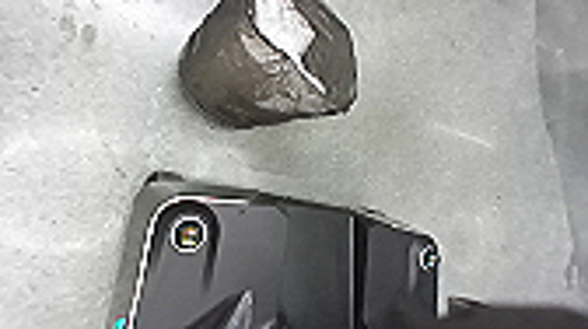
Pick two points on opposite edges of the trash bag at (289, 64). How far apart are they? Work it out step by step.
Actual span ≈ 36.3 cm
Endpoints: (180, 64), (355, 64)
Span in the image = 355 - 180 = 175 px
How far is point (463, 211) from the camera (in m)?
1.303
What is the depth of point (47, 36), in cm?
64.8
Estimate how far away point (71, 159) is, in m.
0.667
